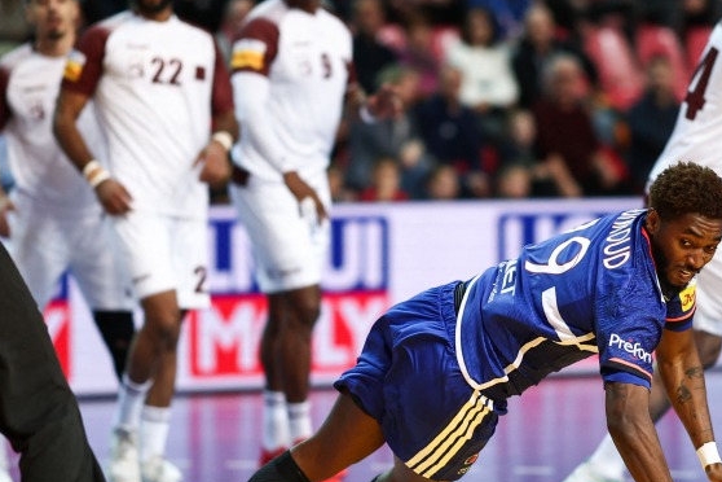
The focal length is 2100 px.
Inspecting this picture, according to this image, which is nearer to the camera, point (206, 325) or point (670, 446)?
point (670, 446)

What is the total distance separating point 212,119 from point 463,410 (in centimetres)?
346

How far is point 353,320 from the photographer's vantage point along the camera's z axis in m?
13.8

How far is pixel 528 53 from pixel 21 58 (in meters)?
7.40

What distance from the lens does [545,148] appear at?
620 inches

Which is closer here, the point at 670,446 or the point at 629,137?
the point at 670,446

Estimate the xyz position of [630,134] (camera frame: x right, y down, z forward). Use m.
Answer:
(2.09, -0.83, 16.29)

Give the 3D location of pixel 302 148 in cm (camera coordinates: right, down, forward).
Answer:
(-27, -43, 974)

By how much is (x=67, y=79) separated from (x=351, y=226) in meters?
4.96

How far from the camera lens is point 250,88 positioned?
9.57m

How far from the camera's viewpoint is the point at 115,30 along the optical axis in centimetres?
910

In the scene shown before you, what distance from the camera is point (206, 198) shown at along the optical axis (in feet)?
31.0

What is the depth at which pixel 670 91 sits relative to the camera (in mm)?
16223

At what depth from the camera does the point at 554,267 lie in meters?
6.13

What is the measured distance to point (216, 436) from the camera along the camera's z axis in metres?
11.2

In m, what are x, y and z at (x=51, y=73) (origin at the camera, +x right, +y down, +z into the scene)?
(-1.44, -0.78, 9.71)

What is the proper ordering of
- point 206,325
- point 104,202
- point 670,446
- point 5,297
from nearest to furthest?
point 5,297, point 104,202, point 670,446, point 206,325

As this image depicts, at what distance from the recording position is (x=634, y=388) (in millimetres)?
5685

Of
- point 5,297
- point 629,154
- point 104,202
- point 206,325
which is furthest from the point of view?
point 629,154

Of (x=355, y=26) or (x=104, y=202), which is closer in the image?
(x=104, y=202)

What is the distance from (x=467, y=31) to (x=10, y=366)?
38.6 ft

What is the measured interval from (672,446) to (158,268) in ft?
10.3

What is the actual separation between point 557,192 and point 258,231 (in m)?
5.88
